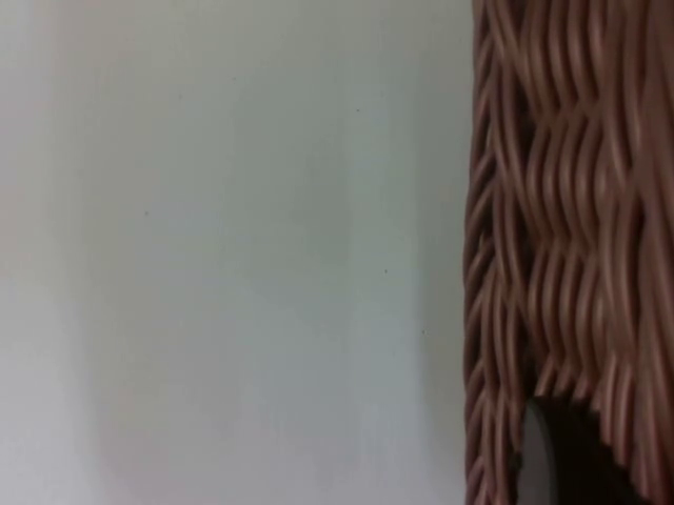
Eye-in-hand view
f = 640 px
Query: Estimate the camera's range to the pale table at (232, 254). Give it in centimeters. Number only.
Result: 24.2
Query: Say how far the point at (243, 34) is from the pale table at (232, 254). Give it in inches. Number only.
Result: 3.2
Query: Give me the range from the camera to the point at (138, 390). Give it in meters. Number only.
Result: 0.231
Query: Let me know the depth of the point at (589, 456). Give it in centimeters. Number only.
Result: 11.9
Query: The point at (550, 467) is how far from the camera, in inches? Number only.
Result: 4.6
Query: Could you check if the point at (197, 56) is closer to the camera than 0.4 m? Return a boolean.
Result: True
